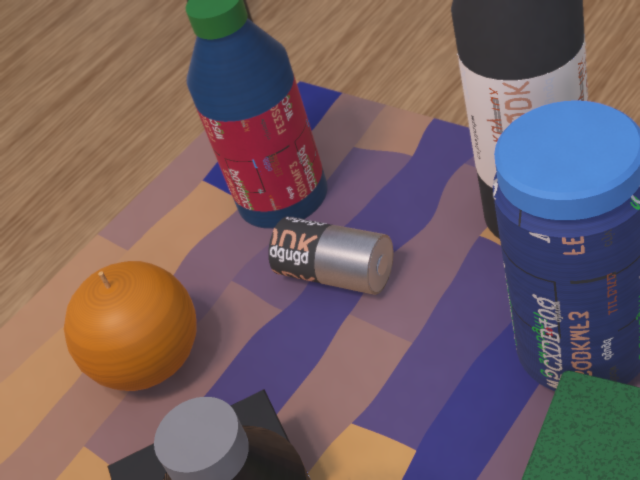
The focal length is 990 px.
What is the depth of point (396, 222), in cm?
57.3
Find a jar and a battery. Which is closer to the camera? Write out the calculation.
Jar: pixel (572, 239), depth ≈ 38.4 cm
Battery: pixel (331, 255), depth ≈ 52.5 cm
Depths: 38.4 < 52.5
Closer to the camera: jar
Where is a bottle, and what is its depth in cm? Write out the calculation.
Location: (253, 115)
Edge pixels: (202, 123), (299, 92)
Span in the image = sqrt((299 - 202)^2 + (123 - 92)^2) = 102 px
Actual span ≈ 5.7 cm
Depth = focal length * actual span / span in the image = 990 * 5.7 / 102 = 55.3 cm
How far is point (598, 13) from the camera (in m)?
1.687
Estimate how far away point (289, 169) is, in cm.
56.5
